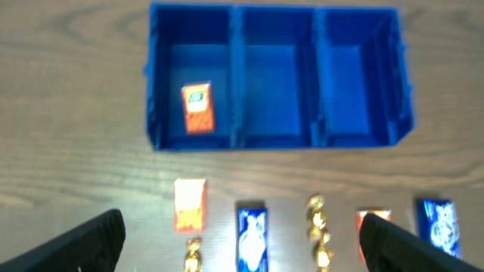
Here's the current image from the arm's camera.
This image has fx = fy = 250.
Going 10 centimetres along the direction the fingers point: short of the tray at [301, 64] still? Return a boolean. true
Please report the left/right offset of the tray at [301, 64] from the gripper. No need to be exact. 7 centimetres to the right
